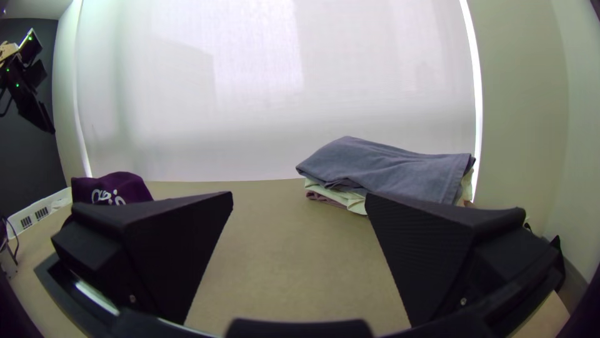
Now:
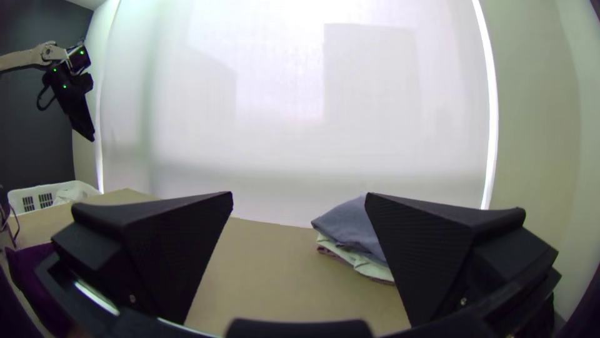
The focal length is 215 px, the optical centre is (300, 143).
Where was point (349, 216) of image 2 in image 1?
[334, 155]
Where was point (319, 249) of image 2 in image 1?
[308, 195]
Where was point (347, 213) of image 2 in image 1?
[332, 152]
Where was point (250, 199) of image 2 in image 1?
[234, 161]
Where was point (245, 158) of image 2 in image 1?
[222, 119]
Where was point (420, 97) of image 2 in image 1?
[392, 34]
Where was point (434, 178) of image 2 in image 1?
[420, 114]
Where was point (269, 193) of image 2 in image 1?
[252, 151]
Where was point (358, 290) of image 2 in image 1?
[355, 231]
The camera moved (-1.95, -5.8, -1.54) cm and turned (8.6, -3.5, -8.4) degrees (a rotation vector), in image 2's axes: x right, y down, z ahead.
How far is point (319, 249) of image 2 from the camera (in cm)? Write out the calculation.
Match in image 1: (308, 195)
Lens distortion: too large to triangulate
Depth by eye ≈ 43.6 cm
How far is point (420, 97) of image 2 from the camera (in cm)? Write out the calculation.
Match in image 1: (392, 34)
Lens distortion: too large to triangulate
Depth by eye ≈ 58.5 cm
